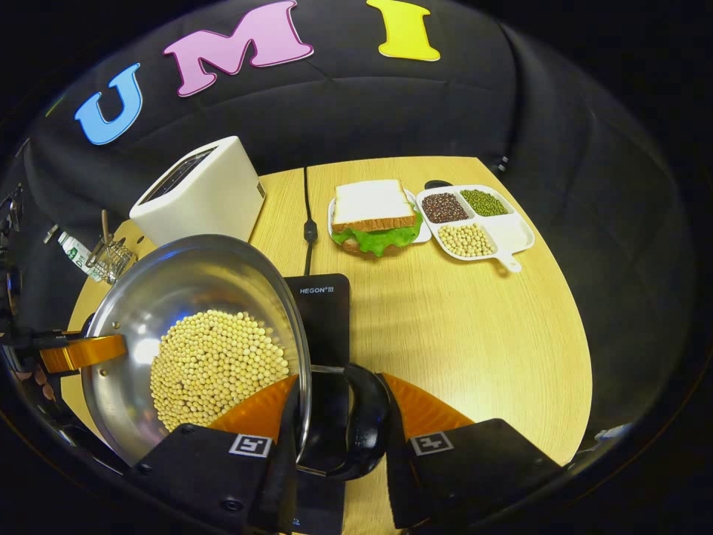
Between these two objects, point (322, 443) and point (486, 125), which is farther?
point (486, 125)

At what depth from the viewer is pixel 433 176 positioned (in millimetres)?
416

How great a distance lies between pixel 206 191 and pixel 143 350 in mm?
233

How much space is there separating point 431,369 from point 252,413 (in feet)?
0.57

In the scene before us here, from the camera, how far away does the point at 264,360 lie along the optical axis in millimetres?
175

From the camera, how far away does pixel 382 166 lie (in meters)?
0.46

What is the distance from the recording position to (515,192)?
0.68 meters

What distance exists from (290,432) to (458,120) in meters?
0.79

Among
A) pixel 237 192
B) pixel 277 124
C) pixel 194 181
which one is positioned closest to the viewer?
pixel 194 181

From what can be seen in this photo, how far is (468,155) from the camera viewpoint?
63.9 centimetres

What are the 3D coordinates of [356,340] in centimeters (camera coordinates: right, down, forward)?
(0.1, 8.4, 23.6)

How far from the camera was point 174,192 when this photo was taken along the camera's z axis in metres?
0.21

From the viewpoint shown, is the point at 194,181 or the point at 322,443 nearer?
the point at 322,443

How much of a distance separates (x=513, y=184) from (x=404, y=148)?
0.42 metres

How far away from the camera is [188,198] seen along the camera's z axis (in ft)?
0.71

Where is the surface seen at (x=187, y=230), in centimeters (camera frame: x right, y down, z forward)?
(-20.7, -5.4, 24.2)

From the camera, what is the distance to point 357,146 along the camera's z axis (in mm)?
590

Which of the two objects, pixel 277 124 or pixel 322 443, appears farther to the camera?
pixel 277 124

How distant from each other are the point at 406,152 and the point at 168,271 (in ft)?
2.19

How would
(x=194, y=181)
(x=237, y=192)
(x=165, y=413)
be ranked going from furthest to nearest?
(x=237, y=192), (x=194, y=181), (x=165, y=413)

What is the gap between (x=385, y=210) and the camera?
28.8 cm

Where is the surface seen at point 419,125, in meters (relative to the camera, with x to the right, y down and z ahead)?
(0.183, -0.444, 0.547)

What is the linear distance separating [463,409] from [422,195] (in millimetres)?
330
